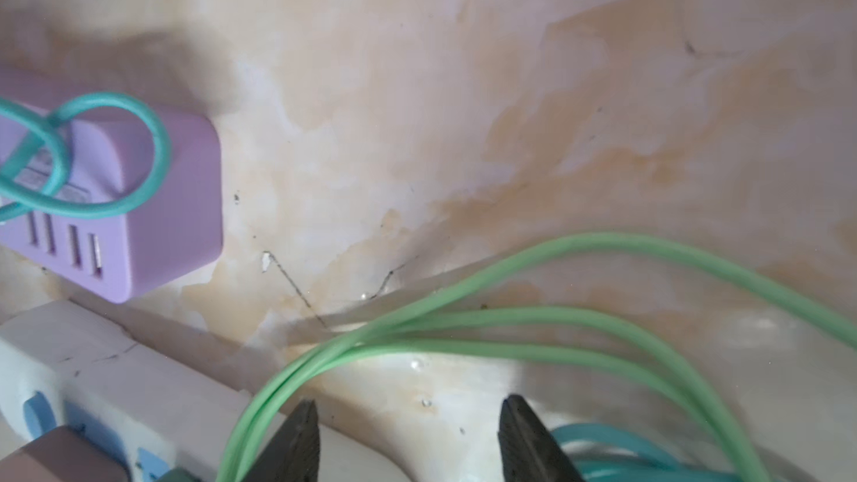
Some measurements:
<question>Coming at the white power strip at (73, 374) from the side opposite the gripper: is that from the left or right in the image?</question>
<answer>left</answer>
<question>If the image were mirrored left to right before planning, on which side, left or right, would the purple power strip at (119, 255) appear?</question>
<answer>right</answer>
